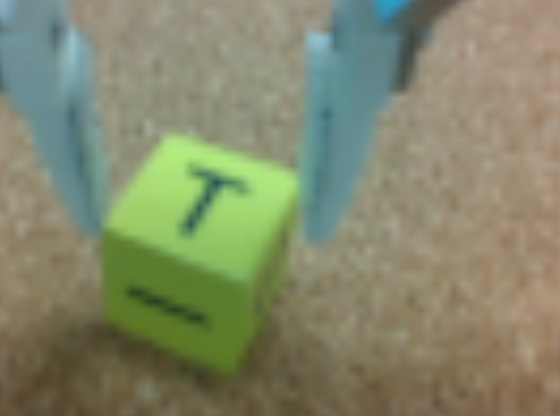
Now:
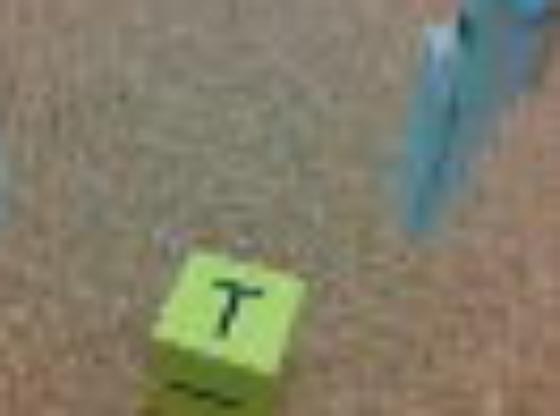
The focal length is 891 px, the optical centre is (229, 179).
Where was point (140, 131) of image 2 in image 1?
[149, 14]
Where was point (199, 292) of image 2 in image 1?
[171, 181]
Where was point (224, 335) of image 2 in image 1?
[191, 232]
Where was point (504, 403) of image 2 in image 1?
[542, 352]
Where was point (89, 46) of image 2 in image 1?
out of view
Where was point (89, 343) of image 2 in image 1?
[49, 240]
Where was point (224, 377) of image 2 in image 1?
[189, 286]
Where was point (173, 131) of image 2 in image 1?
[188, 17]
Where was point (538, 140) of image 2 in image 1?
out of view
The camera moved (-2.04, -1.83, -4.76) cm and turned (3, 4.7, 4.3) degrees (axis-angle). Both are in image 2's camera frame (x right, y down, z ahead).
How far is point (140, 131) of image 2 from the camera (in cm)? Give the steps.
Match in image 1: (149, 14)
Lens distortion: small
Without the rotation = (149, 14) rotated by (-3, -4.7, -4.3) degrees = (65, 69)
Disparity in x = 65 − 140 = -75 px
Pixels from centre = 65 − 229 = -164 px
Depth = (focal length × move right − pixels from centre × move ahead) ÷ disparity = (891 × (-2.04) − (-164) × (-4.76)) ÷ (-75) = (-1817.64 − 780.64) ÷ (-75) = -2598.28 ÷ (-75) = 34.6 cm
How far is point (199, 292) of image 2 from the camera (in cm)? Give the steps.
Match in image 1: (171, 181)
Lens distortion: small
Without the rotation = (171, 181) rotated by (-3, -4.7, -4.3) degrees = (99, 235)
Disparity in x = 99 − 199 = -100 px
Pixels from centre = 99 − 229 = -130 px
Depth = (focal length × move right − pixels from centre × move ahead) ÷ disparity = (891 × (-2.04) − (-130) × (-4.76)) ÷ (-100) = (-1817.64 − 618.8) ÷ (-100) = -2436.44 ÷ (-100) = 24.4 cm
